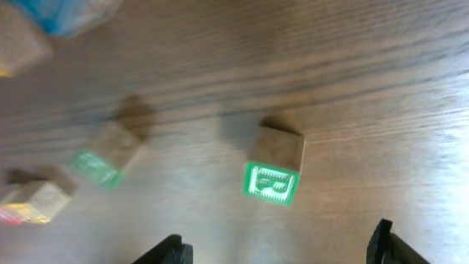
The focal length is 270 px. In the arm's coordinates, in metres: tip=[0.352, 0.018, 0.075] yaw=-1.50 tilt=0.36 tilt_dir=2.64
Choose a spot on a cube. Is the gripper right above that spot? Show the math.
Cube: pixel (275, 160)
Going straight down, the gripper lands at: (293, 120)
Offset right in the picture ≈ -0.007 m
Offset up in the picture ≈ -0.016 m
Picture right, in the arm's axes = (cos(yaw), sin(yaw)) = (cos(-1.50), sin(-1.50)) = (0.071, -0.997)
Picture up, in the arm's axes = (-sin(yaw), cos(yaw)) = (0.997, 0.071)
Move = offset right · picture right + offset up · picture up = -0.007 · (0.071, -0.997) + (-0.016) · (0.997, 0.071) = (-0.016, 0.006) m
Goal = tip + move = (0.352, 0.018) + (-0.016, 0.006) = (0.336, 0.024) m
Length of the move = √((-0.016)² + 0.006²) = 0.017 m
Lined up (within 0.02 m)? 0.017 < 0.02, so yes
